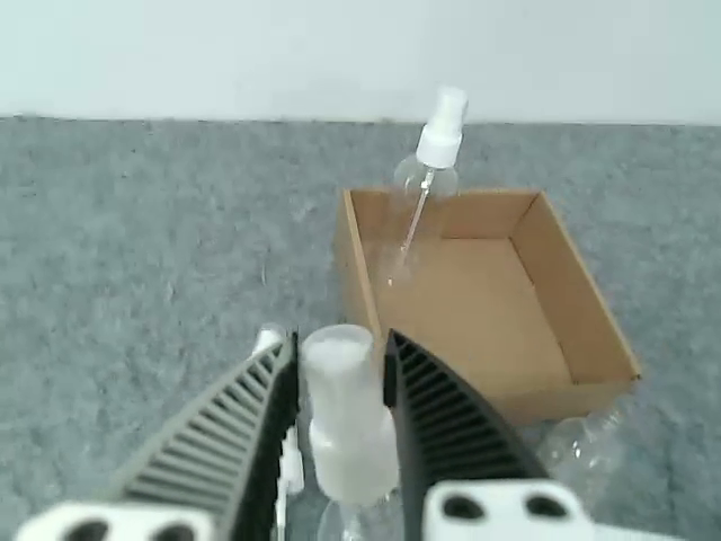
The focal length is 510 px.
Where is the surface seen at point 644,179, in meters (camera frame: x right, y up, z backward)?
(0.288, 0.097, -0.514)

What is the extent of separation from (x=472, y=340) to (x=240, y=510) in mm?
332

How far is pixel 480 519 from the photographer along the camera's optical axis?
7.1 centimetres

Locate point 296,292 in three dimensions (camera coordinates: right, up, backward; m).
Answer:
(-0.048, -0.012, -0.385)

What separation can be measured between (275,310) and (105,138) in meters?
0.232

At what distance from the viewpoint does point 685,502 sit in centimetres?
32.2

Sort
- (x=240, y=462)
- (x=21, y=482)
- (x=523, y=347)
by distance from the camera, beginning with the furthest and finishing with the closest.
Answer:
(x=523, y=347), (x=21, y=482), (x=240, y=462)

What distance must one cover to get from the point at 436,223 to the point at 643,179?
0.280 m

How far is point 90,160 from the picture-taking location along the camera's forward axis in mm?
432

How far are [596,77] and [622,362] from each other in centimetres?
35.7

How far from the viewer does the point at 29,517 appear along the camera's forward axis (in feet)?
0.884

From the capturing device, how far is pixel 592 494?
321mm

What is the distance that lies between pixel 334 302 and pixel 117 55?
293 mm

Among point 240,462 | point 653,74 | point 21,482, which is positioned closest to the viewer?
point 240,462

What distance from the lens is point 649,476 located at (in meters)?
0.331

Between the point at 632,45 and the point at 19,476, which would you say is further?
the point at 632,45

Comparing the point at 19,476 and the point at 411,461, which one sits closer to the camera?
the point at 411,461

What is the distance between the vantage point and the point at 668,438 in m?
0.350

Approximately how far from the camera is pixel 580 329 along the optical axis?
0.376 metres

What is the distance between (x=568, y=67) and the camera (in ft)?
1.769

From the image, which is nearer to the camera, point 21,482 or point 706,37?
point 21,482

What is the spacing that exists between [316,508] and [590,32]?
0.507 m

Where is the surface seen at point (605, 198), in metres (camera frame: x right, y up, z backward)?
(0.237, 0.074, -0.492)
